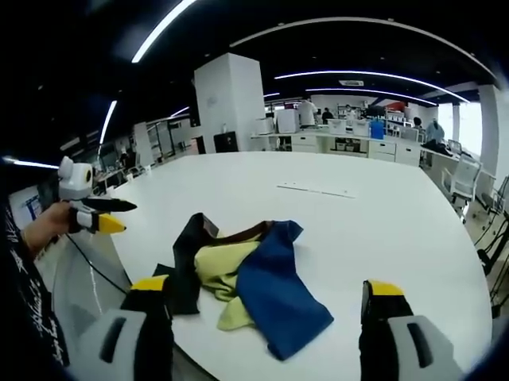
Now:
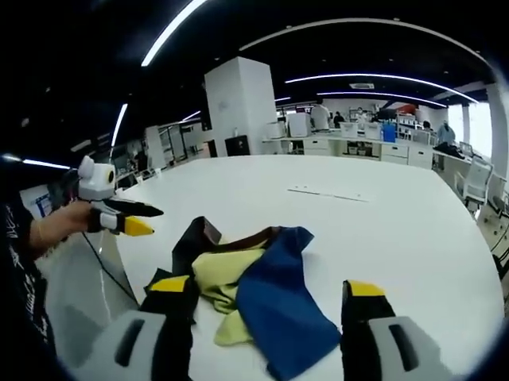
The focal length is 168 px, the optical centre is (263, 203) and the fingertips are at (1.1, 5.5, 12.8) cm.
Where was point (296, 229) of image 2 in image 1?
[287, 222]
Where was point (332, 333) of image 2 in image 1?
[324, 315]
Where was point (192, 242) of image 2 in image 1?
[191, 237]
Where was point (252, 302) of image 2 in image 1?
[251, 290]
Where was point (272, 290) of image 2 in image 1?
[268, 278]
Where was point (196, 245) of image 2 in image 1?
[195, 240]
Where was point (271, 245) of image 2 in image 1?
[265, 238]
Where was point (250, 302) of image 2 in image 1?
[249, 290]
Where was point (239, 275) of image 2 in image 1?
[238, 265]
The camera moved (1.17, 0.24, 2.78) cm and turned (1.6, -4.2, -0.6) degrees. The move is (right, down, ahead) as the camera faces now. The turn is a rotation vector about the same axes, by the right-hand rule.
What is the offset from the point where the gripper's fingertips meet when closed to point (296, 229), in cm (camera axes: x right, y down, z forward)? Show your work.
Same point in image 1: (287, 222)
Lens distortion: small
Corrected for the turn = (287, 222) rotated by (-1.6, 4.2, 0.6) degrees = (300, 227)
Shift in x = 300 − 296 = 4 px, too small to triangulate
Estimated depth ≈ 25.6 cm
Right of the camera = (x − centre x) × depth ÷ focal length = (296 − 263) × 25.6 ÷ 168 = 5.0 cm
Down from the camera = (y − centre y) × depth ÷ focal length = (229 − 203) × 25.6 ÷ 168 = 4.0 cm
Offset = (right, down, depth) − fingertips = (5.0, 4.0, 25.6) − (1.1, 5.5, 12.8) = (3.9, -1.5, 12.8) cm
Between the fingers? no
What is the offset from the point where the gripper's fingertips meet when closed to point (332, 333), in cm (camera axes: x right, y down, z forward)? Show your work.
Same point in image 1: (324, 315)
Lens distortion: too large to triangulate
Estimated depth ≈ 15.1 cm
Right of the camera ≈ 8.8 cm
Down from the camera ≈ 16.6 cm
Offset = (right, down, depth) − fingertips = (8.8, 16.6, 15.1) − (1.1, 5.5, 12.8) = (7.7, 11.1, 2.3) cm
Between the fingers? no
